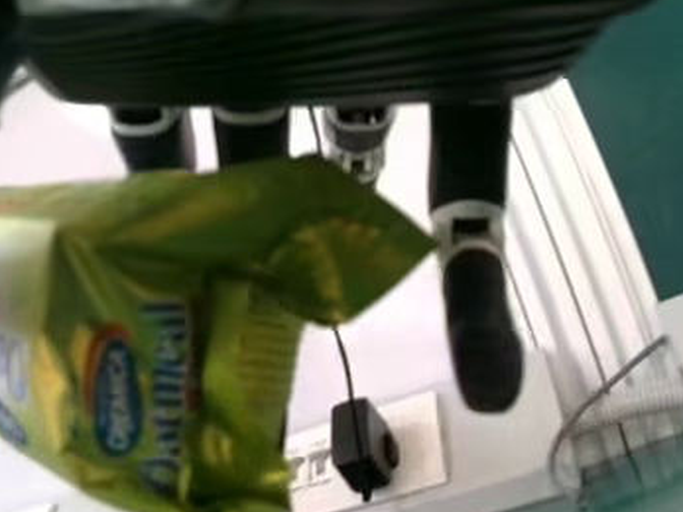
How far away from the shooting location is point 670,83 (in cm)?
56.8

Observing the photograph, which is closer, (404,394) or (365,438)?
(365,438)

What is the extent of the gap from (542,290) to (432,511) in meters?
0.203

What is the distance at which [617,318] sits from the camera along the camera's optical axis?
56.3 centimetres

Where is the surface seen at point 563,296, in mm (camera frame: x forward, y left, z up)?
(580, -179, -31)

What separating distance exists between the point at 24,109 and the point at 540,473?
2.219 ft

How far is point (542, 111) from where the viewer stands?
23.79 inches

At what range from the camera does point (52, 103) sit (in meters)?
0.785

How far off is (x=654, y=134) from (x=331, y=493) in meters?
0.379

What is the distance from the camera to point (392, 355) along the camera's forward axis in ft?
2.034

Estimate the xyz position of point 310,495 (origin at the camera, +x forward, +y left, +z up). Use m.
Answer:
(0.538, 0.022, -0.180)

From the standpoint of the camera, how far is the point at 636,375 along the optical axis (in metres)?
0.539

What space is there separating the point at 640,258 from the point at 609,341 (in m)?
0.070

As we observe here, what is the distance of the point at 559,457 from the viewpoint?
0.467m

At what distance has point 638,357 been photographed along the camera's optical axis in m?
0.540

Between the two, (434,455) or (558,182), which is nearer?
(434,455)

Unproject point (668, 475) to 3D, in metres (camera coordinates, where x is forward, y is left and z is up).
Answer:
(0.410, -0.197, -0.129)

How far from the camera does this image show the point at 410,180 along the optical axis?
63.9cm

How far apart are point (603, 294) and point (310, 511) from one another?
0.283 meters

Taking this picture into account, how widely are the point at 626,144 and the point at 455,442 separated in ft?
0.901
